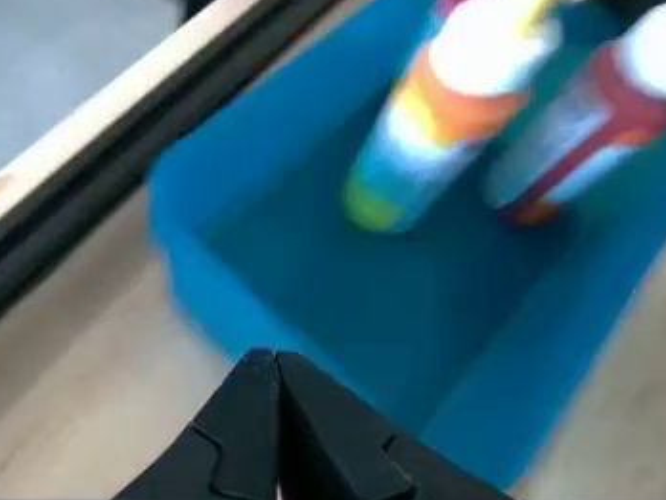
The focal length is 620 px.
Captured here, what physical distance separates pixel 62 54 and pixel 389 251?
1221 mm

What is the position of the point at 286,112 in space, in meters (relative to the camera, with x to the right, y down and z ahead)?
(-0.018, -0.050, 0.229)

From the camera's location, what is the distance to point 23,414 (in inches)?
7.26

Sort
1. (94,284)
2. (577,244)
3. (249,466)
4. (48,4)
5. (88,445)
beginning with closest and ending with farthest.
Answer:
(249,466) < (88,445) < (94,284) < (577,244) < (48,4)

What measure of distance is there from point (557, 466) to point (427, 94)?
0.14 m

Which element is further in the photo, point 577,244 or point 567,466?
point 577,244

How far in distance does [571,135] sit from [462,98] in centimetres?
5.4

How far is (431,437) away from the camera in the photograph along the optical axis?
8.68 inches

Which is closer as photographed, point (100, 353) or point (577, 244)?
point (100, 353)

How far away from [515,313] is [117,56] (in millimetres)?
1230

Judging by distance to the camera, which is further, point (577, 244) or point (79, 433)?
point (577, 244)

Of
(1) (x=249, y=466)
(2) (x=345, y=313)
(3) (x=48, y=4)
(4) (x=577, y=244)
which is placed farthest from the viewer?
(3) (x=48, y=4)

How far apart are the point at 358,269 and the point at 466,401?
6.1cm

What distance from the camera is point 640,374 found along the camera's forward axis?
263mm

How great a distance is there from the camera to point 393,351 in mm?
234

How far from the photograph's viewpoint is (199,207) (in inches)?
8.73

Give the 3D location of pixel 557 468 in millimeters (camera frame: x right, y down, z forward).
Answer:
(79, 78, 234)

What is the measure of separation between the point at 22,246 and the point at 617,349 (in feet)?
0.76

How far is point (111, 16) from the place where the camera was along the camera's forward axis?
1.32 meters

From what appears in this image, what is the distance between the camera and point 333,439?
0.07 meters

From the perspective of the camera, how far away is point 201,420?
75mm

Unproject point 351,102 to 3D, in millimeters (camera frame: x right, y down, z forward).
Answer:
(6, -62, 270)

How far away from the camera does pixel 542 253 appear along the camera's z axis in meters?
0.27
